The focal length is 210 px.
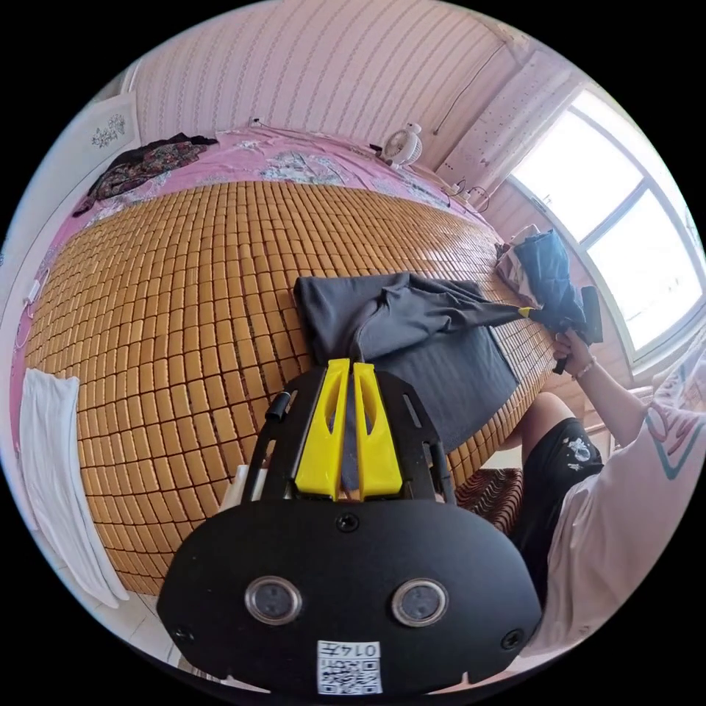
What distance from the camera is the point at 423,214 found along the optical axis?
0.646m

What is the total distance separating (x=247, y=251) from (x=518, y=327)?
0.778 metres

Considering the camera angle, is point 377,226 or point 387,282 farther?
point 377,226

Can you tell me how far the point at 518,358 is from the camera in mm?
486

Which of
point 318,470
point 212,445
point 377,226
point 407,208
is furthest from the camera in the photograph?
point 407,208

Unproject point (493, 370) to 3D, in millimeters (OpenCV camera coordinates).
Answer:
(310, 23, 411)

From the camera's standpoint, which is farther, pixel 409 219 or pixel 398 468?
pixel 409 219

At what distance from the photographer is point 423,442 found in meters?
0.074

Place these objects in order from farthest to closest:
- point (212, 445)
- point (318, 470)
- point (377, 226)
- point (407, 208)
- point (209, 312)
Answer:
1. point (407, 208)
2. point (377, 226)
3. point (209, 312)
4. point (212, 445)
5. point (318, 470)

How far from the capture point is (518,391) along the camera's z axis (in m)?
0.429

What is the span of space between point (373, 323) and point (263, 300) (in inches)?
6.68

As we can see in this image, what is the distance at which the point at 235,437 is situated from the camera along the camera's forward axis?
0.203m

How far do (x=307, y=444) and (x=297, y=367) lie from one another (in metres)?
0.198

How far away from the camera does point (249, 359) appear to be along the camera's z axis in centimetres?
24.1

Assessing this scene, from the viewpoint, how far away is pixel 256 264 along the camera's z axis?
30.1 cm

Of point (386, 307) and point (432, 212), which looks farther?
point (432, 212)

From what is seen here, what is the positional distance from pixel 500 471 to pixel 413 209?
0.894 m

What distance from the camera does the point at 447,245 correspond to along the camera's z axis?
594 millimetres

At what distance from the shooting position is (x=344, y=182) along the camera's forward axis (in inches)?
21.80

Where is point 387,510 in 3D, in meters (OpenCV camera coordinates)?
(0.009, 0.042, 0.048)

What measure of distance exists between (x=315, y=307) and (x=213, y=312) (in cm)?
15.0

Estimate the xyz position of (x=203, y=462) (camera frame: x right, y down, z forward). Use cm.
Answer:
(-17.3, 11.6, 17.8)

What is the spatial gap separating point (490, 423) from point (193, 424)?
484 mm
